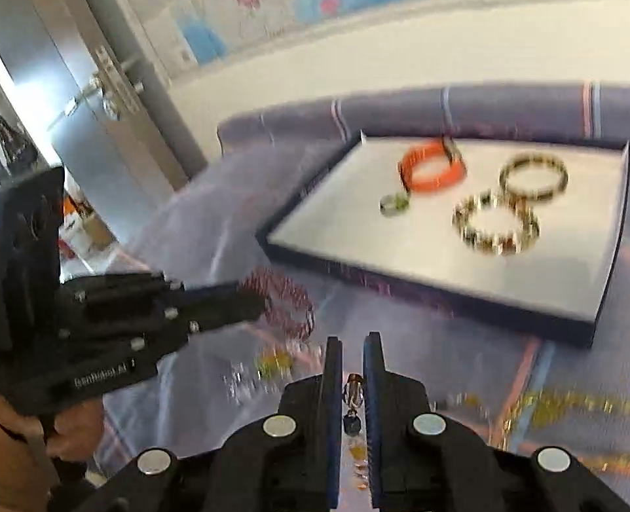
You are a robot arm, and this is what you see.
Out of point column 552, row 213 and point column 230, row 117, the one further from the camera is point column 230, row 117.
The estimated distance from point column 255, row 186 to point column 230, row 117 is 0.306 m.
Comparing how far point column 232, row 55 and point column 241, row 476 are from the camera, the nearer is point column 241, row 476.
The 3D distance between point column 552, row 213 and point column 215, row 21 comes to 0.588 m.
Point column 215, row 21 sits 0.575 m from the camera.
Looking through the camera, point column 264, row 2 is about 0.489 m away.
